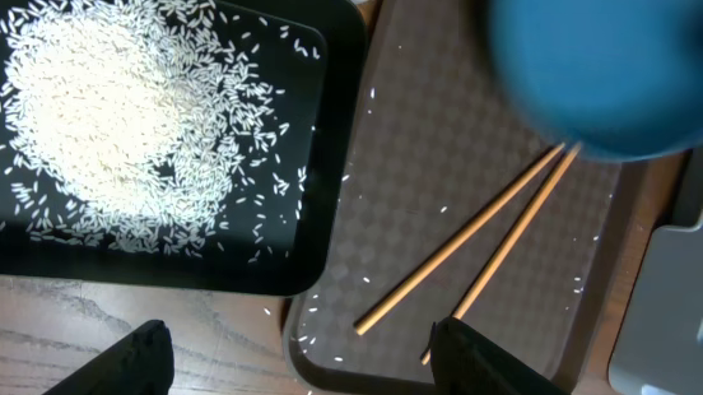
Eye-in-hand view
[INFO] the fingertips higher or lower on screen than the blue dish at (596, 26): lower
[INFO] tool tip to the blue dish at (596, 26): 15 inches
